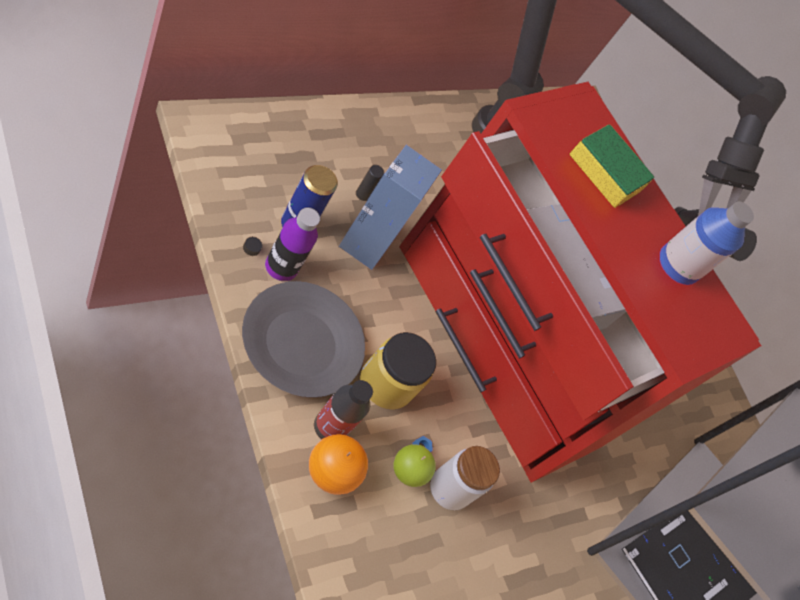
Weighing the can at <311, 192> against the point at <68, 149> for camera distance, the nearer is the can at <311, 192>.
In this image, the depth of the point at <242, 249> is roughly 1.51 meters.
The distance from the camera to the point at <240, 266> is 1.50 meters.
The jar at <465, 477> is at a depth of 1.35 meters.
The sponge at <612, 165> sits 1.28 meters from the camera.
The distance between the lens and the plate at <303, 339> is 1.47 meters.
Given the point at <220, 501> and the point at <534, 197>, the farther one from the lens is the point at <220, 501>.
